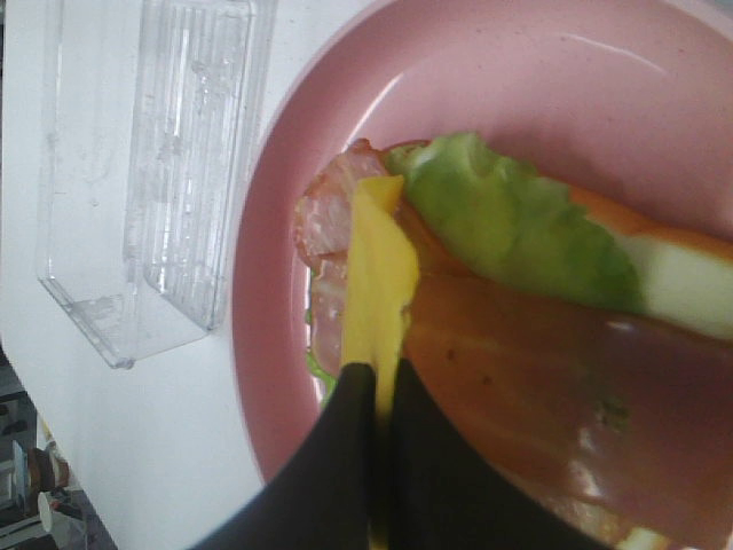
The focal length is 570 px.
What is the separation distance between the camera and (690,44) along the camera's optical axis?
4.77 inches

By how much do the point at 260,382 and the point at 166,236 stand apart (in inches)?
5.63

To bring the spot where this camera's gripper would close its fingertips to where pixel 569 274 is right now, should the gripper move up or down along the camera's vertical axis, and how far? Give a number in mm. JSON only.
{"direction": "up", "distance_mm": 26}

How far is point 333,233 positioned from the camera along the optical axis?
0.185m

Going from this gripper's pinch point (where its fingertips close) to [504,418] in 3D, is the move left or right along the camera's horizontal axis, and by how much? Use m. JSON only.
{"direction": "right", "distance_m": 0.033}

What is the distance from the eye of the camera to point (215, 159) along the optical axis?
0.291m

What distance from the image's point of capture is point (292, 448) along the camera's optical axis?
22.6 cm

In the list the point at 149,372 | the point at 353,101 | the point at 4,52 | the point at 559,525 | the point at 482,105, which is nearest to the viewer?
the point at 559,525

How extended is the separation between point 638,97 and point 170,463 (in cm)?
33.5

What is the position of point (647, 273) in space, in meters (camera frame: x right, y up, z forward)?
(0.061, -0.004, 0.125)

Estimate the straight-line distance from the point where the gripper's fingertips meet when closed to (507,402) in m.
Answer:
0.039

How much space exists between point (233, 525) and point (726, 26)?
0.115m

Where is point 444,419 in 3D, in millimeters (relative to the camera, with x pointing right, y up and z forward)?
(13, -27, 92)

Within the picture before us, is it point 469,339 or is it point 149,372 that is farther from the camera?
point 149,372

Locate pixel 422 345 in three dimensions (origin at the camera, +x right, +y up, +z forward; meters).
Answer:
(0.015, -0.025, 0.155)

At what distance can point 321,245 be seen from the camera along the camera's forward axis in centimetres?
18.9

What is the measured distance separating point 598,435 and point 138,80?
322mm

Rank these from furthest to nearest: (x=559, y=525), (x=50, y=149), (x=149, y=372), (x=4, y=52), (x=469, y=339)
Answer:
(x=4, y=52) > (x=149, y=372) > (x=50, y=149) > (x=469, y=339) > (x=559, y=525)

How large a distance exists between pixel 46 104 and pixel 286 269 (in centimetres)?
20.7

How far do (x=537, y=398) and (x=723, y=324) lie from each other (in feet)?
0.136

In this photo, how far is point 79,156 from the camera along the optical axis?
0.354 meters

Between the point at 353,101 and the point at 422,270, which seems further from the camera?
the point at 353,101

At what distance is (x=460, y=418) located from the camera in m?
0.149

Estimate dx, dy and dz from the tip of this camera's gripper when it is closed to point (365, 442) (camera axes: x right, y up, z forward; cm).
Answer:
(0.0, 0.2, -3.1)

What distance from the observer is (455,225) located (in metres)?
0.152

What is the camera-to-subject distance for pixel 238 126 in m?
0.275

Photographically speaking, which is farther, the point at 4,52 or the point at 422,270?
the point at 4,52
